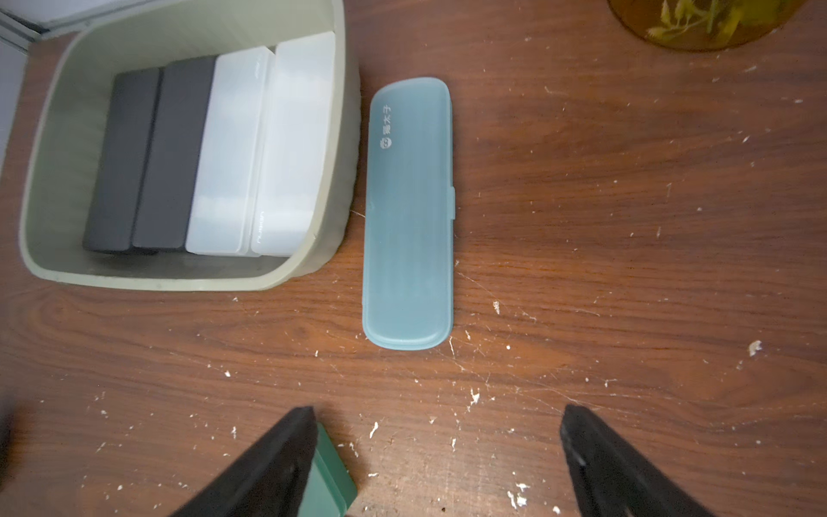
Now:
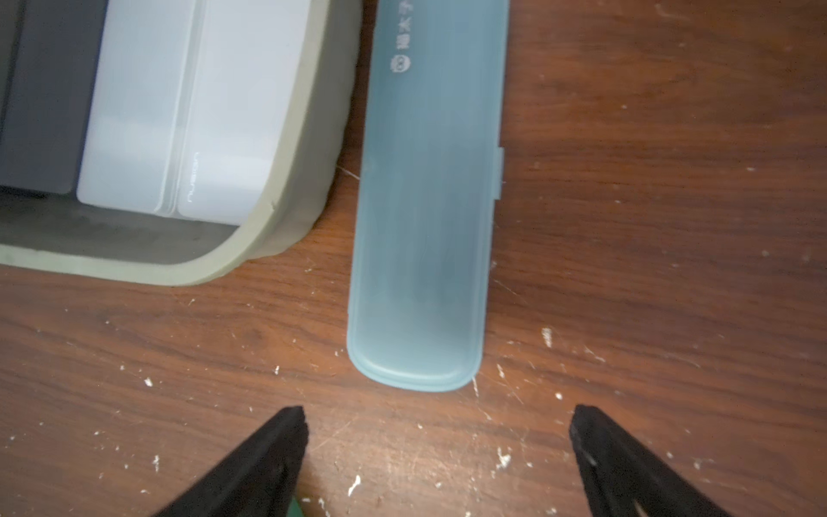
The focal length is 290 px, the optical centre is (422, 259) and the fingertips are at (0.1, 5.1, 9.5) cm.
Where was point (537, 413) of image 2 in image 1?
[495, 361]
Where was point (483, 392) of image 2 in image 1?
[457, 351]
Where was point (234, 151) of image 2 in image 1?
[286, 208]
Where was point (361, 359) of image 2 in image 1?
[373, 334]
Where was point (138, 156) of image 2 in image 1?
[224, 218]
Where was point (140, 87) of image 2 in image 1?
[225, 176]
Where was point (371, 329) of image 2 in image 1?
[378, 312]
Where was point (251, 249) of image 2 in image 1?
[300, 266]
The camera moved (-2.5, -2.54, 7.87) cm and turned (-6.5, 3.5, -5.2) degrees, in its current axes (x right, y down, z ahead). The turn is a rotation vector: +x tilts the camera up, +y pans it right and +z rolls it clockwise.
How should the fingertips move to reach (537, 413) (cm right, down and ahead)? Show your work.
Same point in image 1: (495, 361)
Lens distortion: small
Without the rotation = (495, 361) rotated by (6.5, -3.5, 5.2) degrees = (467, 329)
Parallax in y = 329 − 413 = -84 px
Pixels from centre = 329 − 259 = 70 px
Depth = (focal length × move down − pixels from centre × move ahead) ÷ parallax = (290 × (-2.54) − 70 × 7.87) ÷ (-84) = (-736.6 − 550.9) ÷ (-84) = -1287.5 ÷ (-84) = 15.3 cm
Right of the camera ≈ 6.1 cm
Down from the camera ≈ 7.6 cm
From the fingertips = (right, down, depth) − fingertips = (6.1, 7.6, 15.3) − (0.1, 5.1, 9.5) = (6.0, 2.5, 5.8) cm
Between the fingers? no
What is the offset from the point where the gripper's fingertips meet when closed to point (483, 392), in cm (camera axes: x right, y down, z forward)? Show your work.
Same point in image 1: (457, 351)
Lens distortion: small
Without the rotation = (457, 351) rotated by (6.5, -3.5, 5.2) degrees = (432, 317)
Parallax in y = 317 − 392 = -75 px
Pixels from centre = 317 − 259 = 58 px
Depth = (focal length × move down − pixels from centre × move ahead) ÷ parallax = (290 × (-2.54) − 58 × 7.87) ÷ (-75) = (-736.6 − 456.46) ÷ (-75) = -1193.06 ÷ (-75) = 15.9 cm
Right of the camera ≈ 3.3 cm
Down from the camera ≈ 6.8 cm
From the fingertips = (right, down, depth) − fingertips = (3.3, 6.8, 15.9) − (0.1, 5.1, 9.5) = (3.2, 1.7, 6.4) cm
Between the fingers? no
